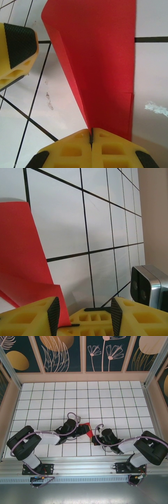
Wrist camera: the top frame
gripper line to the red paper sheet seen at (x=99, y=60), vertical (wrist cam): 4 cm up.
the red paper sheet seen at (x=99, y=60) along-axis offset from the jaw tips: 4 cm.
